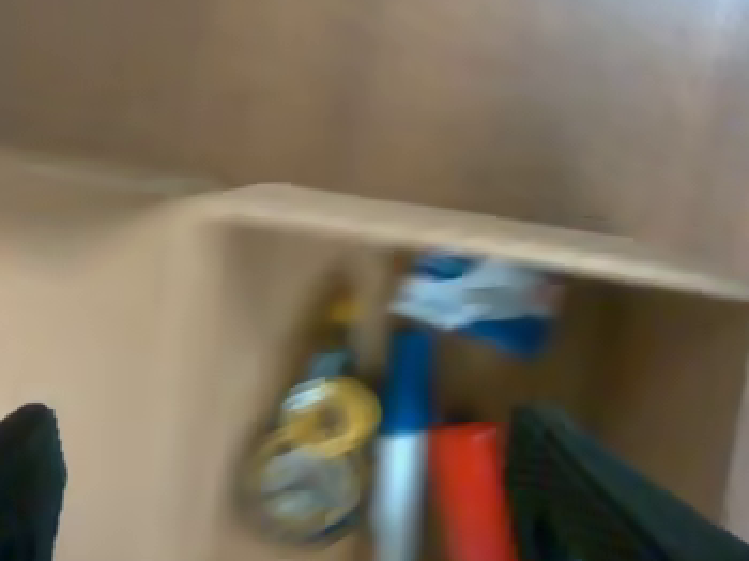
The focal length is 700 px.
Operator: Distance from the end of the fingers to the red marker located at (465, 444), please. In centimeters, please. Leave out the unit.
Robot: 16.4
